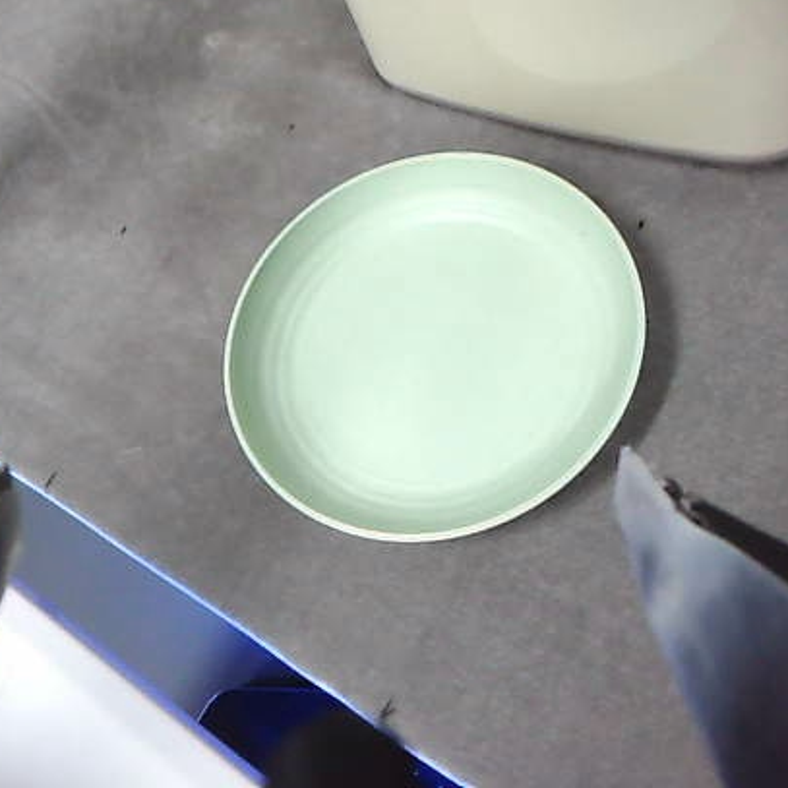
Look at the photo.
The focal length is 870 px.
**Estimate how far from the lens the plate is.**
42.5 centimetres

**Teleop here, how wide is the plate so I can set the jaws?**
19.7 centimetres

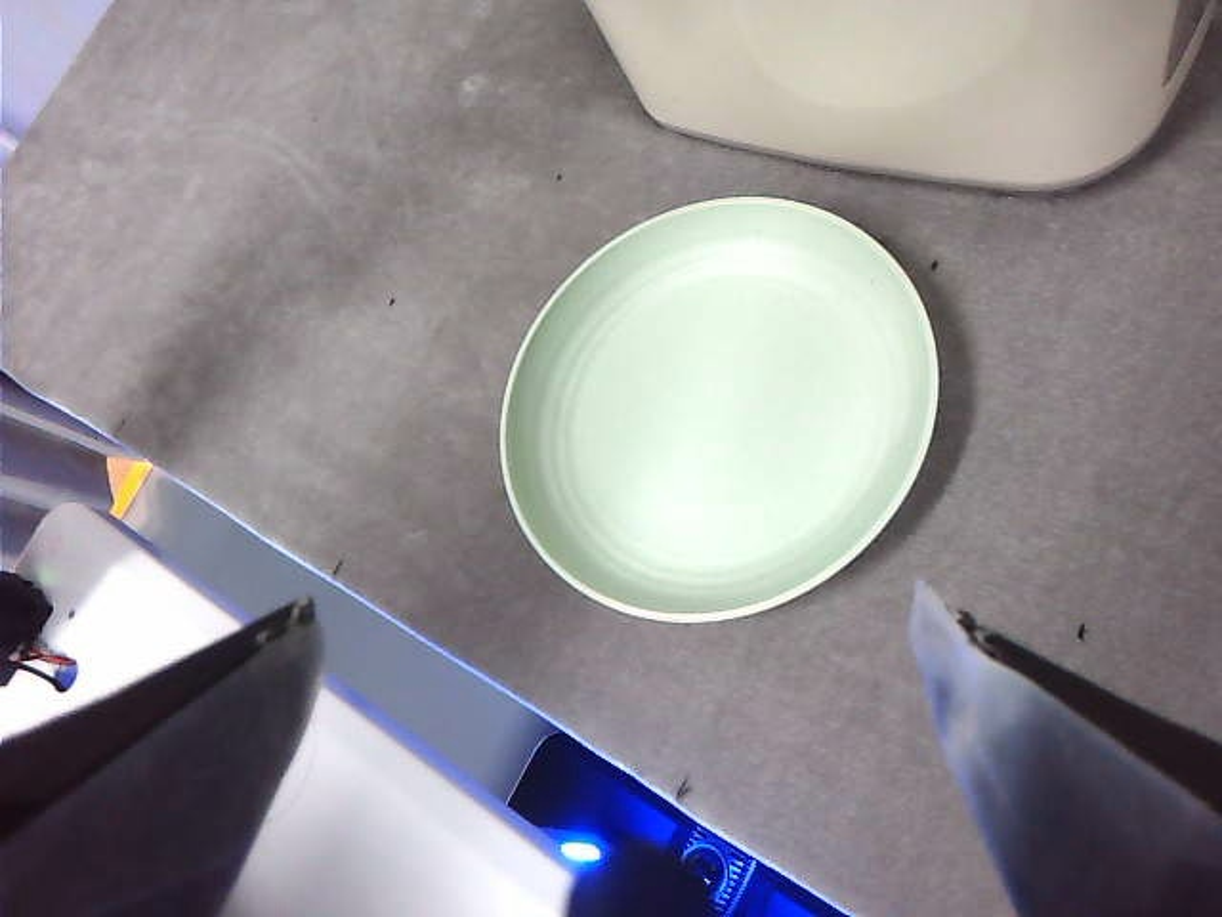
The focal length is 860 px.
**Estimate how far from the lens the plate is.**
39.6 centimetres

